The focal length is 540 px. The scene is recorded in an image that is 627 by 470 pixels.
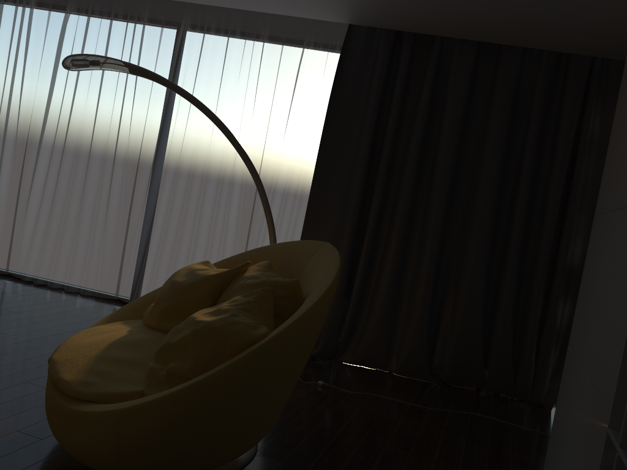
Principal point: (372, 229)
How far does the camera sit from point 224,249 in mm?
4520

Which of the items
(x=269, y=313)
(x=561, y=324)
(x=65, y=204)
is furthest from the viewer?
(x=65, y=204)

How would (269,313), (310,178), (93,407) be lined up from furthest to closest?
1. (310,178)
2. (269,313)
3. (93,407)

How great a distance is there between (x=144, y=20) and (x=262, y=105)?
4.17 ft

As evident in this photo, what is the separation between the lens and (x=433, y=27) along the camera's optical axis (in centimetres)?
364

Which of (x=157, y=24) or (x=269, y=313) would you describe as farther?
(x=157, y=24)

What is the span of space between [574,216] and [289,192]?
2226 mm

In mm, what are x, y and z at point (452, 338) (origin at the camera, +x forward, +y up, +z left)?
(3998, -810, -589)

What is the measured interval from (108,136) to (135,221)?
77 centimetres

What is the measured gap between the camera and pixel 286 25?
4.47 m

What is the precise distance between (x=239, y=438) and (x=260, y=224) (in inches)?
108

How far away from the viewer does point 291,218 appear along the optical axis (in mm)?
4514

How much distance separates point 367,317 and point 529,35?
2289mm

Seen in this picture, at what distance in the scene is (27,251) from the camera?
4.85 meters

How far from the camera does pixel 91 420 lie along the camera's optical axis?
1.78 m

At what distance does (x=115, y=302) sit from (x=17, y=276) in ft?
3.17

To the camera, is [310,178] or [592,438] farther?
[310,178]

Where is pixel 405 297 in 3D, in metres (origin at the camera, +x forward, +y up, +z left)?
(4.10, -0.51, -0.25)

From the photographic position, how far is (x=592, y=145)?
378 cm

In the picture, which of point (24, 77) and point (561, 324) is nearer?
point (561, 324)

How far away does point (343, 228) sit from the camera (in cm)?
400

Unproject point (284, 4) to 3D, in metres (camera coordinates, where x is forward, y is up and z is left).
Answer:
(3.74, 1.56, 0.61)

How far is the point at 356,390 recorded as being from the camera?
362 cm
